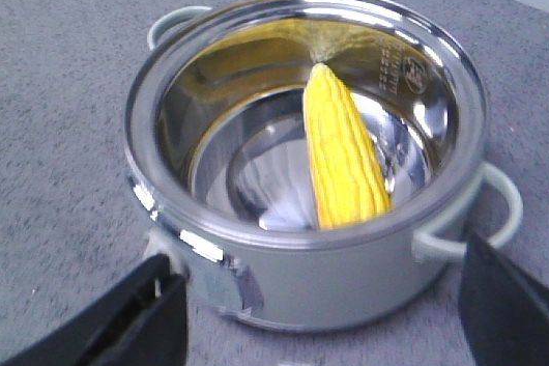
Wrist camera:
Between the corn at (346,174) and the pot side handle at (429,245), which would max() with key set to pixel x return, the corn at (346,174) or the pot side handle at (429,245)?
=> The pot side handle
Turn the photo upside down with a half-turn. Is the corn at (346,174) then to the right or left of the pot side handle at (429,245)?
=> Right
